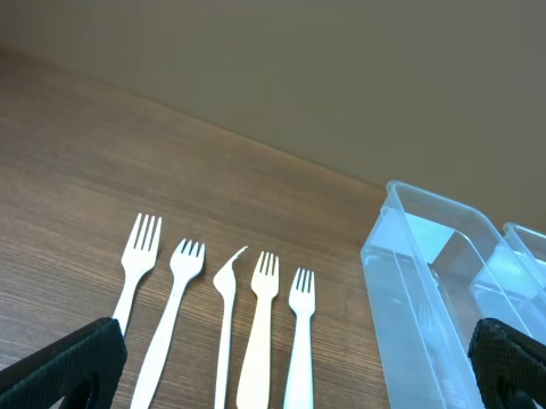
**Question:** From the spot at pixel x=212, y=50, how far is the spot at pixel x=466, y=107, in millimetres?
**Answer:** 398mm

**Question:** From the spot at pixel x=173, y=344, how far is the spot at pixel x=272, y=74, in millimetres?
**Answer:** 428mm

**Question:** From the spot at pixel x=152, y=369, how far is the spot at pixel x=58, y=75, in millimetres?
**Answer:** 510mm

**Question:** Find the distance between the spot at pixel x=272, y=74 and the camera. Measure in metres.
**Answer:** 0.569m

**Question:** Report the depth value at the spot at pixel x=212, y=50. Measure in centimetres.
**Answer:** 56.5cm

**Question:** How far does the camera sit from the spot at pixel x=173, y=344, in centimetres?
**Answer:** 27.5cm

